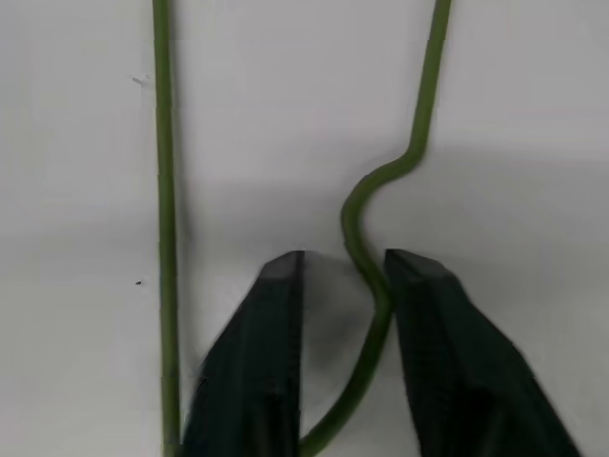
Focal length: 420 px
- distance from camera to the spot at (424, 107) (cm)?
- 10.4 centimeters
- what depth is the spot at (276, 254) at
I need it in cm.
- 10.3 centimeters
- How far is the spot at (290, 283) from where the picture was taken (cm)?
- 8.1 centimeters
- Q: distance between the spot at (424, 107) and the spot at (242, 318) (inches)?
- 2.7 inches
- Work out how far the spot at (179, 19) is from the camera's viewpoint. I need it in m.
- 0.108 meters
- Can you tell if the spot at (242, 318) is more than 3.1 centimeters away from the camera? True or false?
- true
